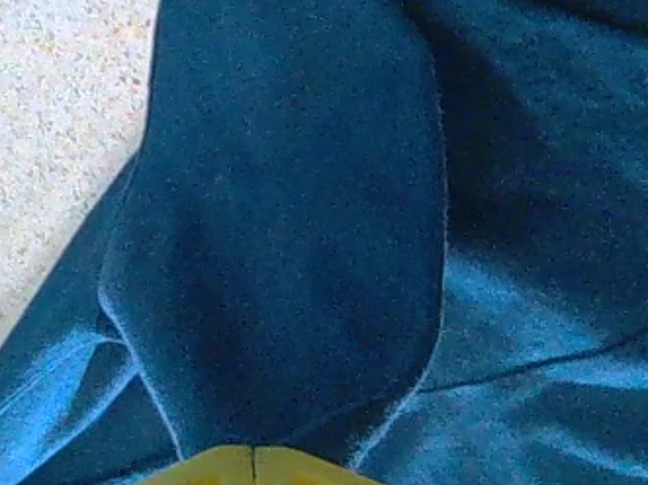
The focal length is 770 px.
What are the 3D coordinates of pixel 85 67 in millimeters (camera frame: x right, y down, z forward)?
(-111, -81, 343)

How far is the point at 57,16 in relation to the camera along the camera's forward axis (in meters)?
0.343

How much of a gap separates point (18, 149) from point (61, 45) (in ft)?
0.257

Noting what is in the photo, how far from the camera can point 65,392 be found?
15.09 inches

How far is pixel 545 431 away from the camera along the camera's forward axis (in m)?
0.255

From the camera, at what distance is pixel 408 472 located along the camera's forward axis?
0.291m

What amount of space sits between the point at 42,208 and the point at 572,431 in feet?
0.942

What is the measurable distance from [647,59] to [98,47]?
0.755 feet

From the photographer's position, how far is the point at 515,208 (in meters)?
0.233

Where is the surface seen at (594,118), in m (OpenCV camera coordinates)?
(0.073, -0.034, 0.214)

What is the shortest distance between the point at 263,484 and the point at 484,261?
0.168 meters

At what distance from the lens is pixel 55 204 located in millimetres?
395

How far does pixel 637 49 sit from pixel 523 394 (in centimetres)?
11.3

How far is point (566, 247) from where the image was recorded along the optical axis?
229mm

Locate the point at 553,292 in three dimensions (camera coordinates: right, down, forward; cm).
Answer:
(6.6, 1.4, 23.3)

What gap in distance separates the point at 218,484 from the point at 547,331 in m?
0.175

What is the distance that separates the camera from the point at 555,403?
0.823ft

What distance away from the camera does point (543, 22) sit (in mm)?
211
